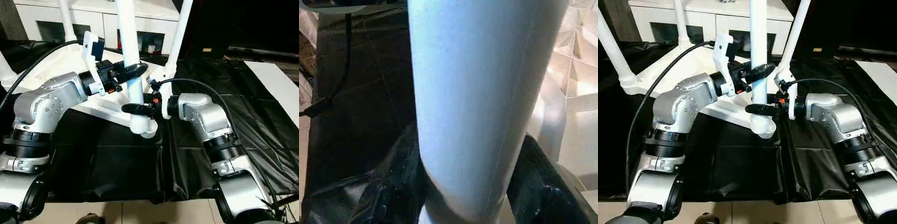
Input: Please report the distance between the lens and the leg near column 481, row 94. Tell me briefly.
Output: 4.9 cm, roughly.
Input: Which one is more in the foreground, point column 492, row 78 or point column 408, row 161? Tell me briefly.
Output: Should be point column 492, row 78.
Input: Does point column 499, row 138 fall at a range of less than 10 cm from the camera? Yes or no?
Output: Yes.
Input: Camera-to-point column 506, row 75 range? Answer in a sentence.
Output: Point column 506, row 75 sits about 4.7 cm away.
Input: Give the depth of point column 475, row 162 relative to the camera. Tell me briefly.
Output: About 6.1 cm.
